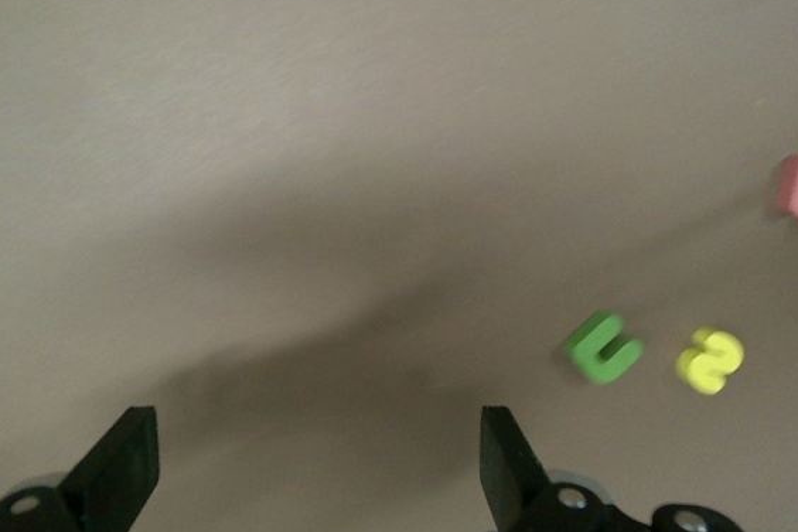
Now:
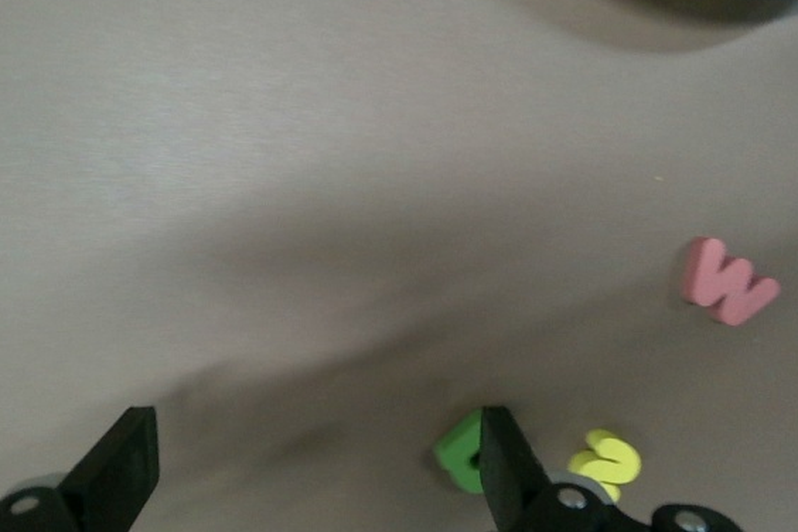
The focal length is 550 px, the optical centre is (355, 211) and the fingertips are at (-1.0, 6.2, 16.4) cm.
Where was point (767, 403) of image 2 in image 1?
out of view
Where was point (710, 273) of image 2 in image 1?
out of view
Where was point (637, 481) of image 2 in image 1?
[740, 371]
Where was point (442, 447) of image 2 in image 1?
[572, 343]
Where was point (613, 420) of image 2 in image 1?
[719, 318]
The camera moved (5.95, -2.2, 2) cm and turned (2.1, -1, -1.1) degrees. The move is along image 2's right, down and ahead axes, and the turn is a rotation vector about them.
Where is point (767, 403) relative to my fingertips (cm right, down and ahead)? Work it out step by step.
Match in image 1: out of view, so can't triangulate
Depth by eye ≈ 21.7 cm
Right of the camera ≈ 16.5 cm
Down from the camera ≈ 7.7 cm
Offset = (right, down, depth) − fingertips = (16.5, 7.7, 21.7) − (-1.0, 6.2, 16.4) = (17.5, 1.5, 5.3) cm
Between the fingers? no
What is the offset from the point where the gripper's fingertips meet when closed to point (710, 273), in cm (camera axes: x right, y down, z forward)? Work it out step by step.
Match in image 1: out of view, so can't triangulate
Depth by eye ≈ 20.1 cm
Right of the camera = (x − centre x) × depth / focal length = (710 − 355) × 20.1 / 550 = 13.0 cm
Down from the camera = (y − centre y) × depth / focal length = (273 − 211) × 20.1 / 550 = 2.3 cm
Offset = (right, down, depth) − fingertips = (13.0, 2.3, 20.1) − (-1.0, 6.2, 16.4) = (14.0, -3.9, 3.7) cm
Between the fingers? no
